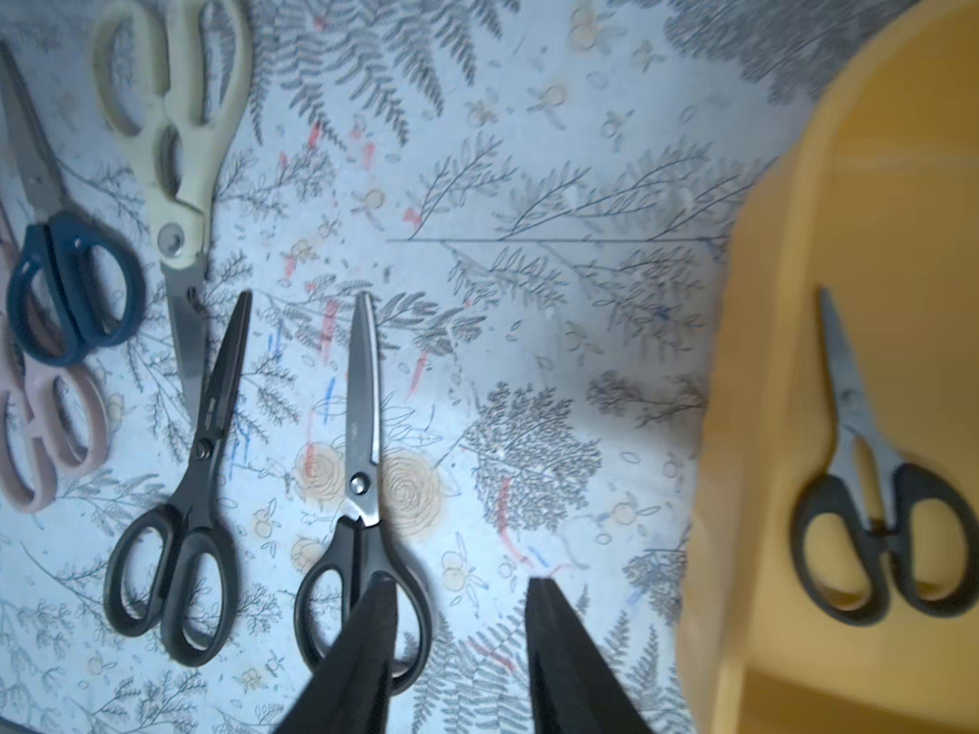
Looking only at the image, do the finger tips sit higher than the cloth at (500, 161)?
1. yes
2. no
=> 2. no
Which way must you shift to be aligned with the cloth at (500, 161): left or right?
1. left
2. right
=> 2. right
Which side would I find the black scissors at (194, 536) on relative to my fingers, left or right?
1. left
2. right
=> 1. left
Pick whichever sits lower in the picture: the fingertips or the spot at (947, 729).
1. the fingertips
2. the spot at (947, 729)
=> 2. the spot at (947, 729)
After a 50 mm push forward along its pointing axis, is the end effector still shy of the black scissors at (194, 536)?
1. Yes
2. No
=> 1. Yes
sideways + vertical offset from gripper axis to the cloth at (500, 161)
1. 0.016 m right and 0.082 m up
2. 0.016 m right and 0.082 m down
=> 1. 0.016 m right and 0.082 m up
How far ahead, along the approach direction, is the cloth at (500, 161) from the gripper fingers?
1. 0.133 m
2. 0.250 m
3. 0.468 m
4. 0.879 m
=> 1. 0.133 m
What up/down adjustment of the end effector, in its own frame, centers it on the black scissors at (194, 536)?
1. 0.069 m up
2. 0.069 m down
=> 2. 0.069 m down
